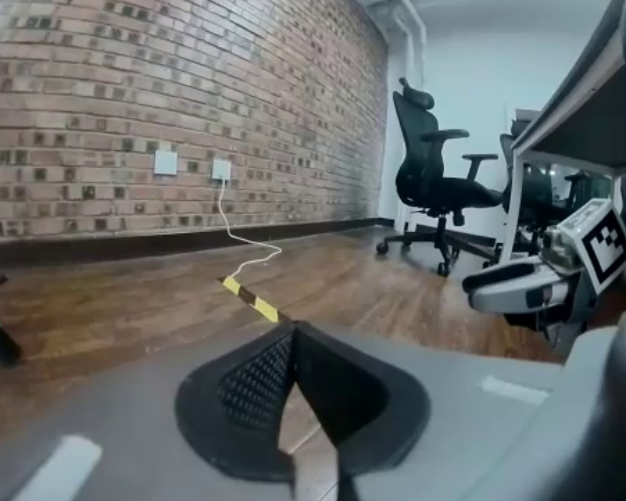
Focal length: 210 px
In this image, the depth of point x=226, y=118 is roughly 792 mm.
The distance from the camera to point x=310, y=246 is 1209 mm.
Point x=145, y=208 has a depth from the camera of 649 mm.
